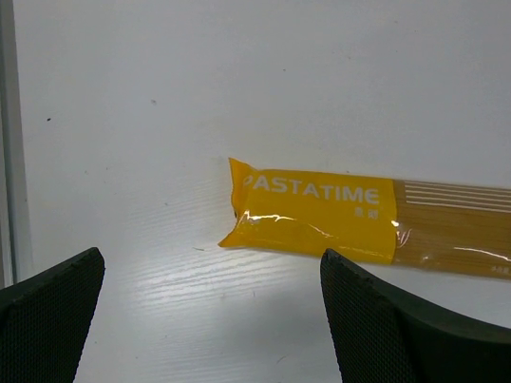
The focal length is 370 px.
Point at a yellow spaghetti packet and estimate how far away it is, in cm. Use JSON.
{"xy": [427, 225], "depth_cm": 32.7}
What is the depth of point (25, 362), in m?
0.094
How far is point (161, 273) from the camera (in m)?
0.367
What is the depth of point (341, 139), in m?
0.375
